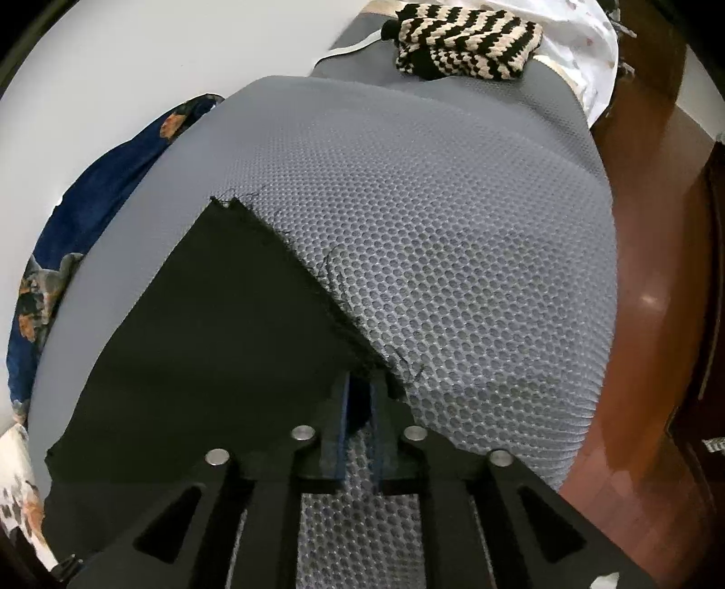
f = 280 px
(1) How far is the pants @ column 204, row 326 to the surface at column 414, row 460, in mm? Number only.
Solution: 159
(2) Which of these two is further from the camera: the pants @ column 204, row 326, the surface at column 377, row 513?
Solution: pants @ column 204, row 326
(3) Find the distance between the surface at column 487, row 95 and the surface at column 534, row 229. [mm] Number only.
Solution: 298
(4) What distance separates the surface at column 284, row 214 from the camera, in mm? Number only.
Solution: 194
(5) For this image, is the camera closer to the surface at column 495, row 175 or not, when compared with the surface at column 487, row 95?
Solution: yes
(6) How far is the surface at column 377, row 513 located from the surface at column 495, row 175, in mm? Number only.
Solution: 215
